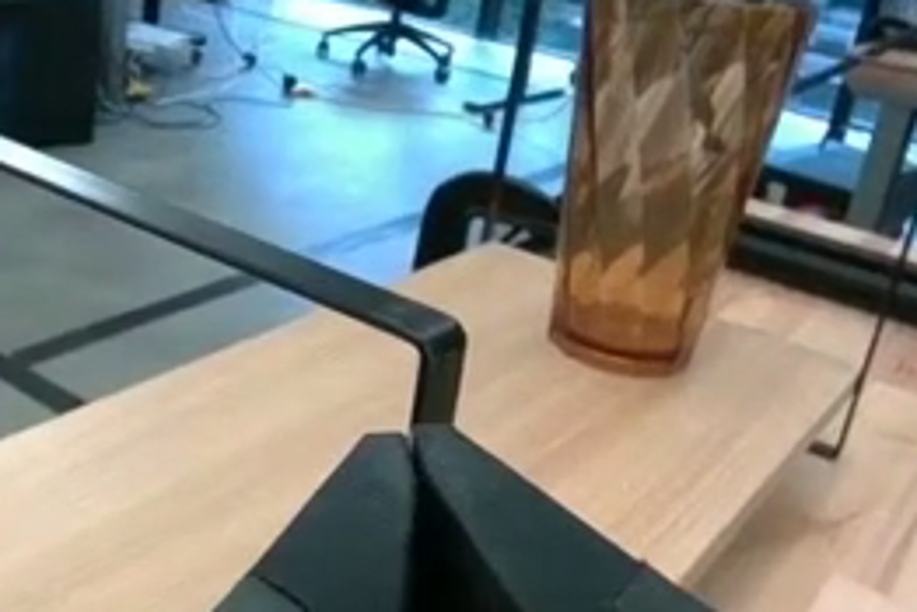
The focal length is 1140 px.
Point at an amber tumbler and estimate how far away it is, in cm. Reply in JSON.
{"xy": [694, 40], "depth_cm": 42.7}
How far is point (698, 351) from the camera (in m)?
0.505
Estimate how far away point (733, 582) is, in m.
0.425
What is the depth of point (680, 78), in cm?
43.3
